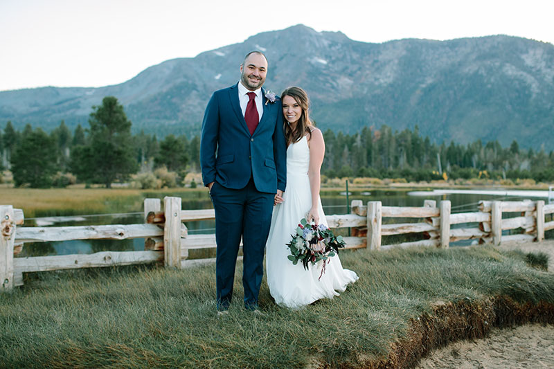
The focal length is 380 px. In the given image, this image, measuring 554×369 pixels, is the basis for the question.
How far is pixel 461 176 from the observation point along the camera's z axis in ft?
180

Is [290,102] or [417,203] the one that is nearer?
[290,102]

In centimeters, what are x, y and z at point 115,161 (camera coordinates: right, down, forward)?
(-1460, -207, 3412)

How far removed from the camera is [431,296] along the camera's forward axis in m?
3.96

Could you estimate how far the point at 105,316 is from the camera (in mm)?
3074

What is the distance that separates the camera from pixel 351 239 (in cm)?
703

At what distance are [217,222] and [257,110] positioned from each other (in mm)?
1052

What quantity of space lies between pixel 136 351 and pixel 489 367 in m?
3.08

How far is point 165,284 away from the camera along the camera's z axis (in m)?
4.43

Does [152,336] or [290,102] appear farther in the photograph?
[290,102]

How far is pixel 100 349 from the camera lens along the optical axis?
2506mm

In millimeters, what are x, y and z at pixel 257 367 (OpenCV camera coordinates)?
(-125, 1162, 2383)

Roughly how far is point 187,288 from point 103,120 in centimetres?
3345

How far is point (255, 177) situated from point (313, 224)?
722 mm

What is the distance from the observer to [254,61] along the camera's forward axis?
10.3 ft

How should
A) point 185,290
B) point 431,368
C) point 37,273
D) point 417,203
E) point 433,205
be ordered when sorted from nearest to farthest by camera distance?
point 431,368
point 185,290
point 37,273
point 433,205
point 417,203

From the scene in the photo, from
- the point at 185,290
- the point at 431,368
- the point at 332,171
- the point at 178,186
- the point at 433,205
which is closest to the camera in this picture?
the point at 431,368

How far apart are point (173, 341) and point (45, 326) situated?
1253mm

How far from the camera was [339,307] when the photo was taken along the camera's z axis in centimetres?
336

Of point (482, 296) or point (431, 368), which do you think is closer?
point (431, 368)

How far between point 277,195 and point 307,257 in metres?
0.62

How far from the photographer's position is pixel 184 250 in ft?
19.4

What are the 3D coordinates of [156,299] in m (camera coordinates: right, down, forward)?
(-1.24, 1.18, 3.86)
